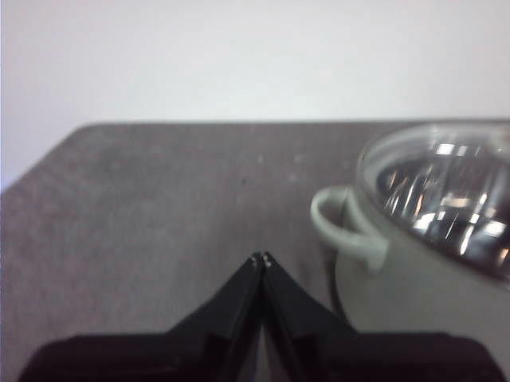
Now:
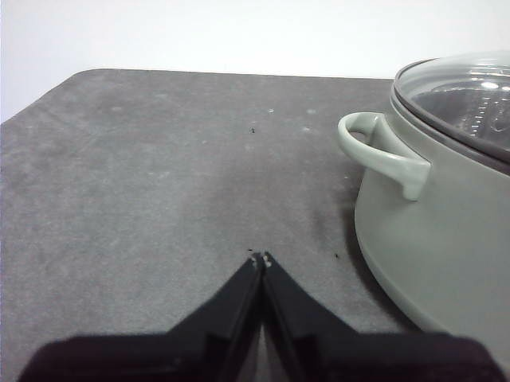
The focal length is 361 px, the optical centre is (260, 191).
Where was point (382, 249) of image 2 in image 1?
[357, 308]
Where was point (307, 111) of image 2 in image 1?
[295, 158]
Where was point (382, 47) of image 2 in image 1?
[362, 93]
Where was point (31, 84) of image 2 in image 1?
[34, 140]
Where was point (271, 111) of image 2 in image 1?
[260, 160]
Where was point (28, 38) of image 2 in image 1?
[30, 98]
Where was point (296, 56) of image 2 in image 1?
[283, 104]
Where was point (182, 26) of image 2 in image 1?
[175, 82]
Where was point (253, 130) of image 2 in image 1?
[243, 182]
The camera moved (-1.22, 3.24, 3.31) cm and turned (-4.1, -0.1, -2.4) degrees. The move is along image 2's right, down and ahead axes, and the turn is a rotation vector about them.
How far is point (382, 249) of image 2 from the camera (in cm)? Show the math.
Match in image 1: (357, 308)
Lens distortion: small
With the camera's turn undone = (357, 308) rotated by (4.1, 0.1, 2.4) degrees = (351, 284)
Parallax in y = 284 - 249 = 35 px
Pixels from centre = 284 - 191 = 93 px
Depth = (focal length * move down - pixels from centre * move ahead) / parallax = (361 * 3.24 - 93 * 3.31) / 35 = (1169.64 - 307.83) / 35 = 861.81 / 35 = 24.6 cm
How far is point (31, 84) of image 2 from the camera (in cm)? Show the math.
Match in image 1: (34, 140)
Lens distortion: small
With the camera's turn undone = (34, 140) rotated by (4.1, 0.1, 2.4) degrees = (35, 104)
Parallax in y = 104 - 84 = 20 px
Pixels from centre = 104 - 191 = -87 px
Depth = (focal length * move down - pixels from centre * move ahead) / parallax = (361 * 3.24 - (-87) * 3.31) / 20 = (1169.64 - (-287.97)) / 20 = 1457.61 / 20 = 72.9 cm
